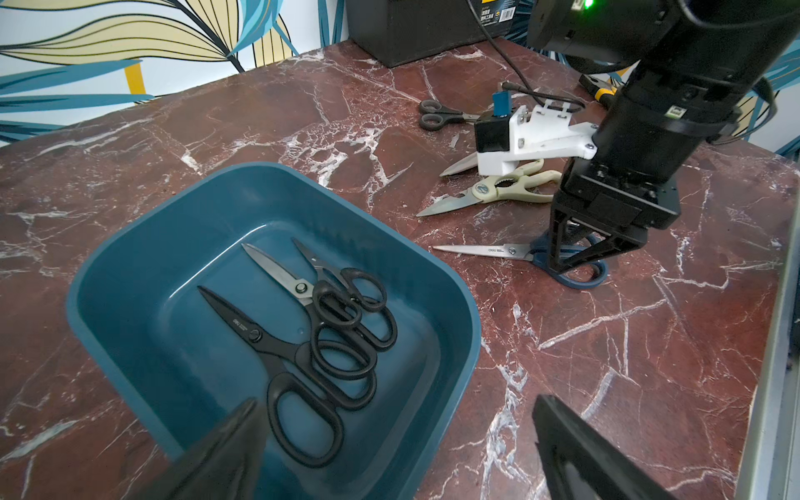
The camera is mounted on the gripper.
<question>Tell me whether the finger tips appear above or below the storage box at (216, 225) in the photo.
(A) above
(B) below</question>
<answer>(B)</answer>
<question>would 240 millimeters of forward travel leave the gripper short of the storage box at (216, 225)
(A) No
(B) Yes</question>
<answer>(A)</answer>
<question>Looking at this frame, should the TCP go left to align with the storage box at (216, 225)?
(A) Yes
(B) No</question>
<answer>(A)</answer>
